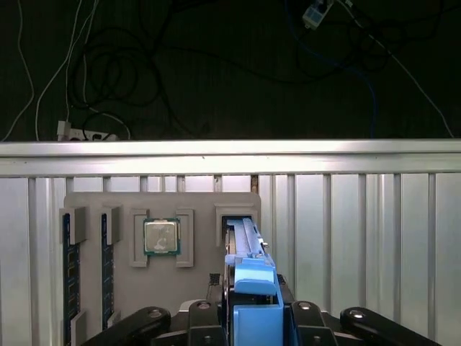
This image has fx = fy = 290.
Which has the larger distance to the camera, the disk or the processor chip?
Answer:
The processor chip.
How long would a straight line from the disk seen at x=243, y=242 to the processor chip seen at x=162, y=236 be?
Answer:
Roughly 5.0 inches.
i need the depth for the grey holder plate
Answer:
Roughly 11.9 inches.
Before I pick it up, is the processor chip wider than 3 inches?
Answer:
No.
